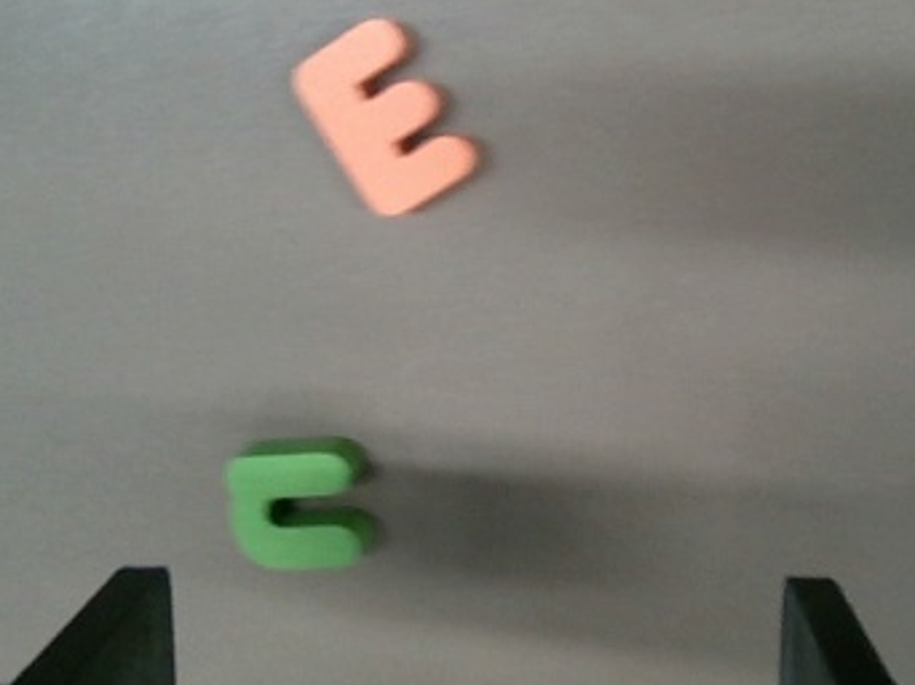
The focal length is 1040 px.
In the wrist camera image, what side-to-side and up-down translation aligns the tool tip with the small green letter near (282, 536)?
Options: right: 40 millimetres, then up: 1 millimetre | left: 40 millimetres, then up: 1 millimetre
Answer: left: 40 millimetres, then up: 1 millimetre
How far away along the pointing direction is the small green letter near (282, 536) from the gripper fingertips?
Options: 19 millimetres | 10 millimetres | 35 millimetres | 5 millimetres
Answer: 35 millimetres
